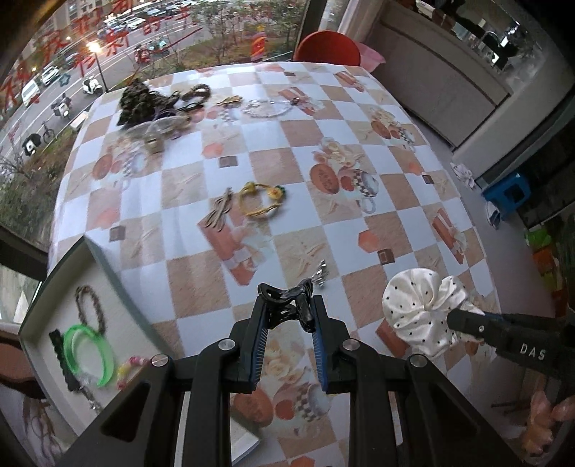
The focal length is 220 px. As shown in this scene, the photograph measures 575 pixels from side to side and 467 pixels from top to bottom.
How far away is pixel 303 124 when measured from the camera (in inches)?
13.21

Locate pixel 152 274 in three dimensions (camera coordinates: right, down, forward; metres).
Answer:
(-0.155, 0.033, 0.215)

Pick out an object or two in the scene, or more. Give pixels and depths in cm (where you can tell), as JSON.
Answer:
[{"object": "blue stool", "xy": [508, 192]}, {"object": "beaded bracelet", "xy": [129, 364]}, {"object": "braided bracelet", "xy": [92, 309]}, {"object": "yellow bracelet", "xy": [262, 199]}, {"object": "tan bow clip", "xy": [219, 210], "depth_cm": 25.4}, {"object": "green bangle", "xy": [90, 350]}]

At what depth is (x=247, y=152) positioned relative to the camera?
294mm

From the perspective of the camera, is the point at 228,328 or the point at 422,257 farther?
the point at 422,257

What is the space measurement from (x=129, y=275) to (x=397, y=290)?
0.281m

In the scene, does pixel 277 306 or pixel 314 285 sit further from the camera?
pixel 314 285

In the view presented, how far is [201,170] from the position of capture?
271 mm

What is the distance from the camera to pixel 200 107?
0.315 meters

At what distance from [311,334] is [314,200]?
0.545 feet

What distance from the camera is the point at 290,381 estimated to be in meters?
0.206

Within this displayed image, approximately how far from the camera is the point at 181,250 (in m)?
0.232

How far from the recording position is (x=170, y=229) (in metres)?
0.236

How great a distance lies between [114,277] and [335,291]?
258 millimetres

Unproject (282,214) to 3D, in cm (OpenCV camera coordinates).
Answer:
(-0.9, -3.7, 27.0)

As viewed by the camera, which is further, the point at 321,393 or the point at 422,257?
the point at 422,257

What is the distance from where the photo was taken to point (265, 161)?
29.4 cm

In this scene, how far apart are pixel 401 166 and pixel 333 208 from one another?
18.3 centimetres
